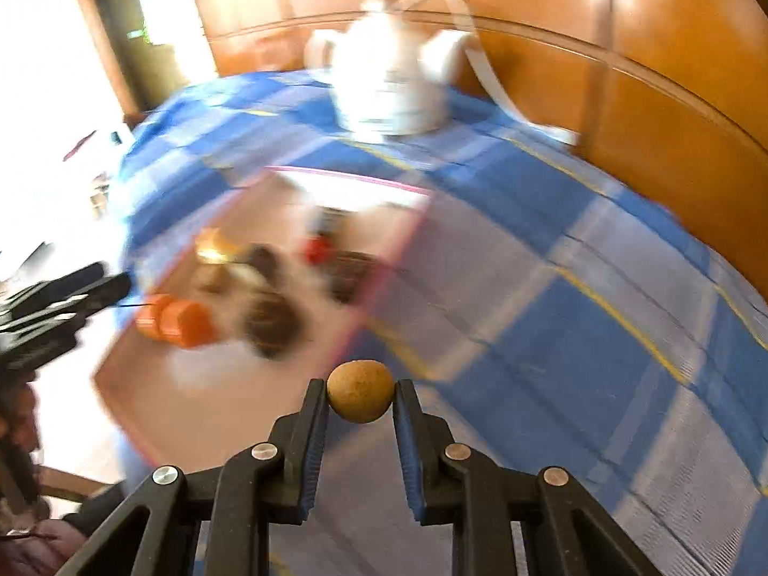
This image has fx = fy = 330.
dist the blurred tray seen at [365, 234] to the small round tan fruit seen at [359, 390]	21cm
nearest pick (the small round tan fruit, the blurred tray)	The small round tan fruit
